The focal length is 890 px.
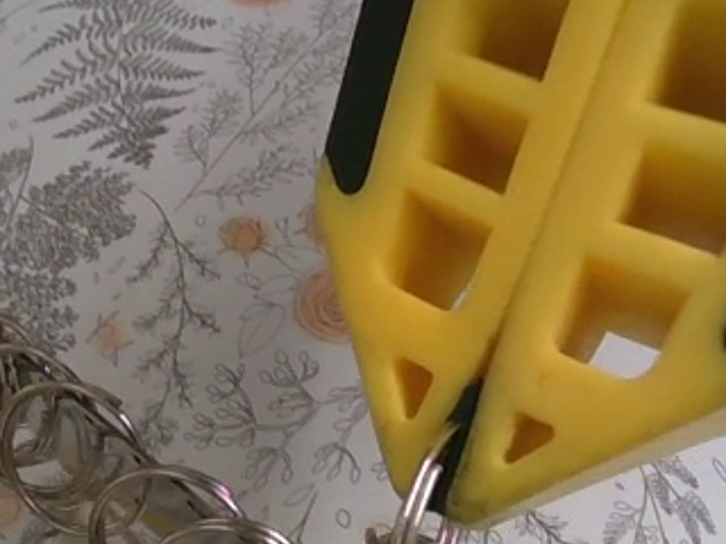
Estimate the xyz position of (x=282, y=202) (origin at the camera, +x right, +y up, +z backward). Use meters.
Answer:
(-0.033, 0.028, -0.373)

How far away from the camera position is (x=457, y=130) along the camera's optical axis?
0.095 meters

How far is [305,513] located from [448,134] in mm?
212

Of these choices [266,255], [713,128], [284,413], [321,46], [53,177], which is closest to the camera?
[713,128]

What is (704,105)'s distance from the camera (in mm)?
88

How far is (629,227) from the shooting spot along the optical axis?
8.2 cm

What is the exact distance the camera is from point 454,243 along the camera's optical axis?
0.099 meters

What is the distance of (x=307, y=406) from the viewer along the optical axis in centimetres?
30.9

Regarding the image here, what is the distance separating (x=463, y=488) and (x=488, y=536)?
0.193m

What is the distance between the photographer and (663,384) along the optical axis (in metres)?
0.081

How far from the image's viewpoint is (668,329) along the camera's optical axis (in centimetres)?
8.8

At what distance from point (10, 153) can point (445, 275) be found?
14.03 inches

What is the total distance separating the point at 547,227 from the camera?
8.5 centimetres

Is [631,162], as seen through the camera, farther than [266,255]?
No

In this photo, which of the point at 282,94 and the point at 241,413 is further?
the point at 282,94

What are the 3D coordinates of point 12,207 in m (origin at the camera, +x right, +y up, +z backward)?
(-0.153, 0.028, -0.389)

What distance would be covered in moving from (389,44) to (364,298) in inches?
1.02
